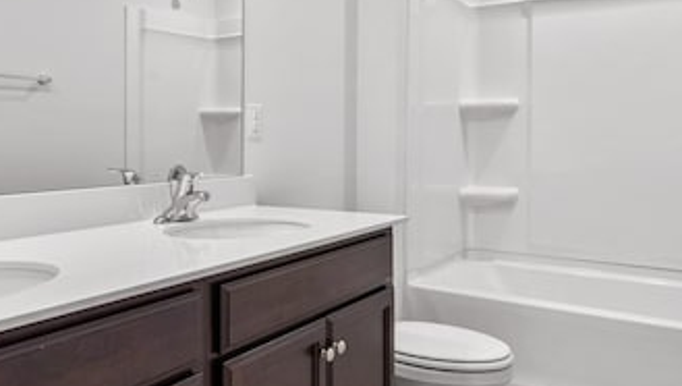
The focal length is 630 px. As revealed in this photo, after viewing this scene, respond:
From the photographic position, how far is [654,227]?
9.97ft

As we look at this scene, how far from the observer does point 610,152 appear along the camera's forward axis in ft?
10.3

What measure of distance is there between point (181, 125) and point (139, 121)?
7.0 inches

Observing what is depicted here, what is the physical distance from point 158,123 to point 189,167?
0.19 metres

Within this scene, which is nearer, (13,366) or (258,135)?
(13,366)

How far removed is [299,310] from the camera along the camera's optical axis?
1.45m

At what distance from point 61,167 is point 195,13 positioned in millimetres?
696

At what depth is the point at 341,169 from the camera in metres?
2.63

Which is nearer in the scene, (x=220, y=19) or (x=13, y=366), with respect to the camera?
(x=13, y=366)

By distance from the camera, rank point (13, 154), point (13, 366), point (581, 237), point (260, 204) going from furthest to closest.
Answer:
point (581, 237) > point (260, 204) > point (13, 154) > point (13, 366)

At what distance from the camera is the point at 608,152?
3.14 meters

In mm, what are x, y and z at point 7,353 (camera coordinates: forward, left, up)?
(807, 440, -210)

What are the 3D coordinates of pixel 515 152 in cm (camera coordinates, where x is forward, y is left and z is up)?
(335, -91, 22)

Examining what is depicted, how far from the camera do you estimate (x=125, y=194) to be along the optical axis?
5.56ft

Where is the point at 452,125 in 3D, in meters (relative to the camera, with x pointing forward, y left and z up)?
(3.20, -0.56, 0.35)

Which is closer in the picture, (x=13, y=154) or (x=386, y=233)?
(x=13, y=154)

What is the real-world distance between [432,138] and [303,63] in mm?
829

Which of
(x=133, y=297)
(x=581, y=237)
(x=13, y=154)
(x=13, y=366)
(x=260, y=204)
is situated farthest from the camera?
(x=581, y=237)

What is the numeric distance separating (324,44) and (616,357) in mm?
1654

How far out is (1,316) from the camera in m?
0.79

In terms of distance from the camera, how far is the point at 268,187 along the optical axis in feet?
7.36

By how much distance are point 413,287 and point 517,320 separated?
0.44m

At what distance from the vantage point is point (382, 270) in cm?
183
